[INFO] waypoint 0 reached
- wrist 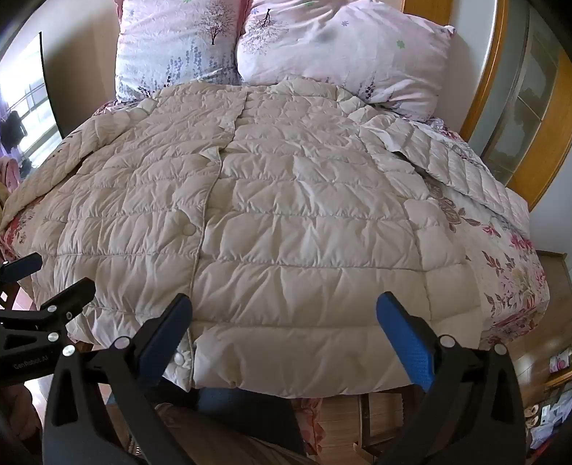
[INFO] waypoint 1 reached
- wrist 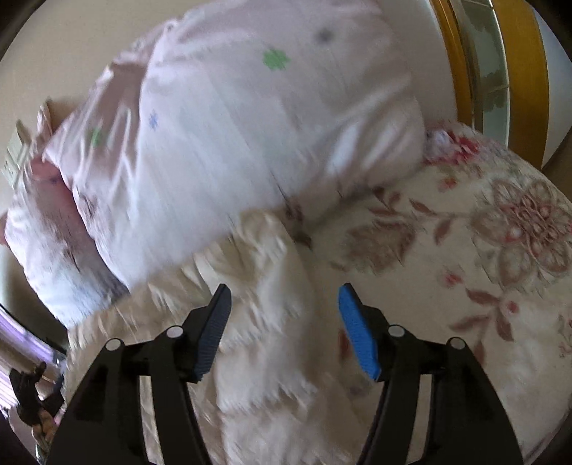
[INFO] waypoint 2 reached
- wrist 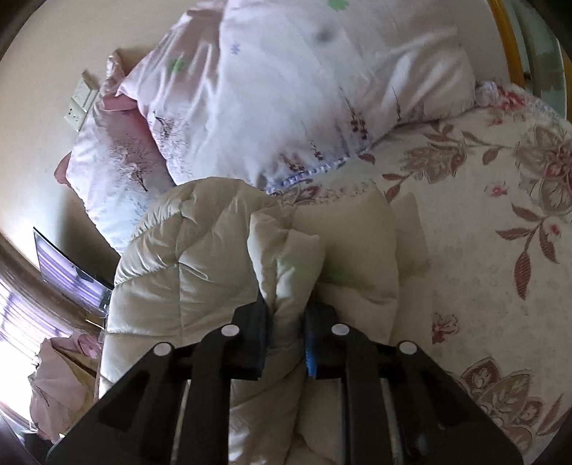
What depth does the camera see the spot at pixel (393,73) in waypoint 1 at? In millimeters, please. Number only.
179
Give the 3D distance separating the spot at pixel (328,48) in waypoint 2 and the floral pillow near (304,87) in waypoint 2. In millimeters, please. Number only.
54
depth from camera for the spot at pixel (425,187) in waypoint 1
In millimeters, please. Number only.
230
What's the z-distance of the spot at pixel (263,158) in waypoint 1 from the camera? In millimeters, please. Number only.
185
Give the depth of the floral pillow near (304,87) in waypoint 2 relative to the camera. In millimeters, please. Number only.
200
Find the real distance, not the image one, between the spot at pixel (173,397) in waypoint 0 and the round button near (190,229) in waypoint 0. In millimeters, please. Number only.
287
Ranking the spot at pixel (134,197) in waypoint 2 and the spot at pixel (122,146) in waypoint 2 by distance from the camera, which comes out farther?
spot at pixel (134,197) in waypoint 2
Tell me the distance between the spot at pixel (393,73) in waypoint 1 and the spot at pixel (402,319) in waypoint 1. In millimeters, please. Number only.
251
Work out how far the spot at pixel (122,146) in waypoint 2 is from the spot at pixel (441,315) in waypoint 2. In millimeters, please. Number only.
527
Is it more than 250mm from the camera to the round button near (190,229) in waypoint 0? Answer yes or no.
No
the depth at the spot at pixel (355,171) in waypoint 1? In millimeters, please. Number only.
216
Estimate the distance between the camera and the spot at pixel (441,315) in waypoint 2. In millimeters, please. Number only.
122
